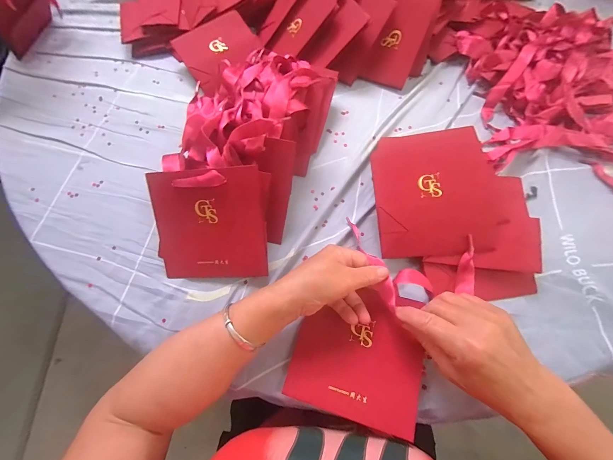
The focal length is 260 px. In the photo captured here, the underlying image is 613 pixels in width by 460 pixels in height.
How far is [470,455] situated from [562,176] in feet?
4.234

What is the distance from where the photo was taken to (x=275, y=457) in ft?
0.811

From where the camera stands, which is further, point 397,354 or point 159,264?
point 159,264

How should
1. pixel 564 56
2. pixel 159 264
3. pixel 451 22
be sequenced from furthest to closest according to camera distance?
1. pixel 451 22
2. pixel 564 56
3. pixel 159 264

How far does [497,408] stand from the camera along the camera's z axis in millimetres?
220

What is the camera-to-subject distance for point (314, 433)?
284mm

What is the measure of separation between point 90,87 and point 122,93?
0.225ft

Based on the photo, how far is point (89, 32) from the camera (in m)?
0.578

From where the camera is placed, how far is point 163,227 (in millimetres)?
343

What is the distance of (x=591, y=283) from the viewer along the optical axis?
1.110 ft

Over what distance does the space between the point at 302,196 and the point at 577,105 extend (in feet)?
1.505

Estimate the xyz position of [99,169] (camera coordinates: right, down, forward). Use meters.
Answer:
(-0.345, -0.101, 0.437)

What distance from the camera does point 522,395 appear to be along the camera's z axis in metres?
0.211

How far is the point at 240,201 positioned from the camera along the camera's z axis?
0.316 m

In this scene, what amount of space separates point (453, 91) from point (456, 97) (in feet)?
0.047

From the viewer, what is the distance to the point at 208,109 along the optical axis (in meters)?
0.342

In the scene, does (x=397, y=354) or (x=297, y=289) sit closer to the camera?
(x=297, y=289)

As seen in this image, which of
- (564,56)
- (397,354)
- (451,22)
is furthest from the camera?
(451,22)

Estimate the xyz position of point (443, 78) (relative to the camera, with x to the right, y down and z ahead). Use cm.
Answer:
(25.4, -28.1, 48.7)

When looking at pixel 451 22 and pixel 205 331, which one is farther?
pixel 451 22

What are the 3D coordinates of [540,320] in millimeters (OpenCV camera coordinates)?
(294, 113, 330)

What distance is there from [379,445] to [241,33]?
67.4cm

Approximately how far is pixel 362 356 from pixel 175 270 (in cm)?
26.2
